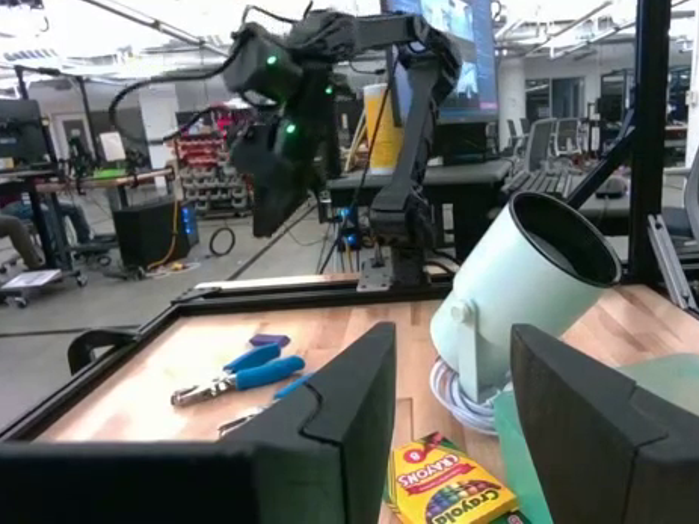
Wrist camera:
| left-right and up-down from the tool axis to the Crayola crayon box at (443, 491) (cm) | right: 1.3 and down: 21.1 |
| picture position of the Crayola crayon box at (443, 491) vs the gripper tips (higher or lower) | lower |
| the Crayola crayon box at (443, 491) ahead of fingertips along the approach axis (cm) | 16.4 |
